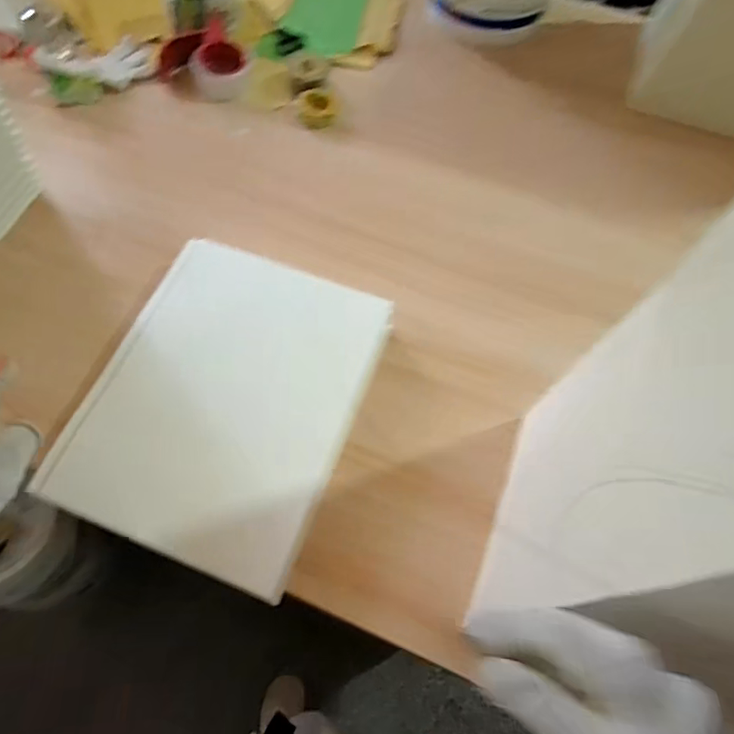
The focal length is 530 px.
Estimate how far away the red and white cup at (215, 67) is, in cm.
86.5
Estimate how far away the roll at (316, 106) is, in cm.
86.9
